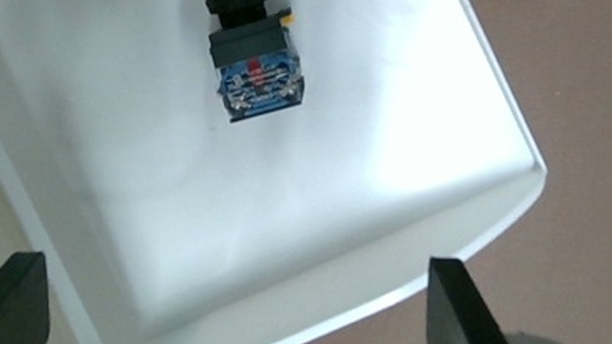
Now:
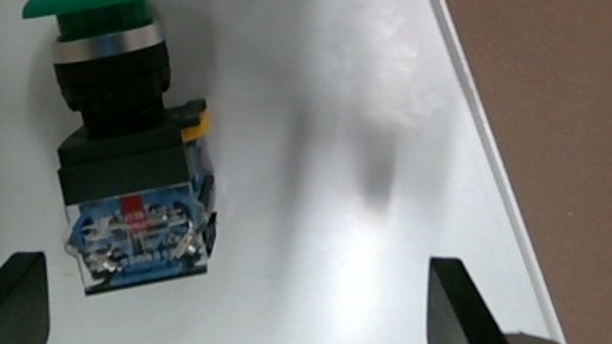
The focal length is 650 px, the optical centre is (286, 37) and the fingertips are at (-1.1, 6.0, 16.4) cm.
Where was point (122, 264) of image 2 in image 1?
[251, 102]
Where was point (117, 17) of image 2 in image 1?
out of view
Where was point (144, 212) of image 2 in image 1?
[261, 69]
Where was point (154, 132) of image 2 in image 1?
[263, 21]
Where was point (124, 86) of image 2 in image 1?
out of view
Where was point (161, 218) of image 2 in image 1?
[272, 72]
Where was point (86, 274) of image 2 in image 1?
[229, 110]
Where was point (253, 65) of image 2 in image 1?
out of view
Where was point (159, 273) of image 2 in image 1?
[273, 105]
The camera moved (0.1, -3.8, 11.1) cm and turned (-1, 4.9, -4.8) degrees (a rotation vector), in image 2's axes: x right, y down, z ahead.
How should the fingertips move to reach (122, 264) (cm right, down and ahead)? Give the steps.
Same point in image 1: (251, 102)
Lens distortion: small
With the camera's turn undone = (251, 102) rotated by (1, -4.9, 4.8) degrees = (190, 86)
Shift in y = 86 - 264 = -178 px
Pixels from centre = 86 - 37 = 49 px
Depth = (focal length * move down - pixels from centre * move ahead) / shift = (650 * (-3.8) - 49 * 11.1) / (-178) = (-2470 - 543.9) / (-178) = -3013.9 / (-178) = 16.9 cm
Right of the camera = (x - centre x) * depth / focal length = (122 - 286) * 16.9 / 650 = -4.3 cm
Down from the camera = (y - centre y) * depth / focal length = (264 - 37) * 16.9 / 650 = 5.9 cm
Offset = (right, down, depth) - fingertips = (-4.3, 5.9, 16.9) - (-1.1, 6.0, 16.4) = (-3.2, -0.1, 0.5) cm
If I closed now, would that point be between the fingertips? maybe
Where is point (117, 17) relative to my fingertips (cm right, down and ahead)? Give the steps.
Same point in image 1: out of view, so can't triangulate
Depth by eye ≈ 16.4 cm
Right of the camera = (x - centre x) * depth / focal length = (117 - 286) * 16.4 / 650 = -4.3 cm
Down from the camera = (y - centre y) * depth / focal length = (17 - 37) * 16.4 / 650 = -0.5 cm
Offset = (right, down, depth) - fingertips = (-4.3, -0.5, 16.4) - (-1.1, 6.0, 16.4) = (-3.2, -6.5, 0.0) cm
If I closed now, would that point be between the fingertips? no
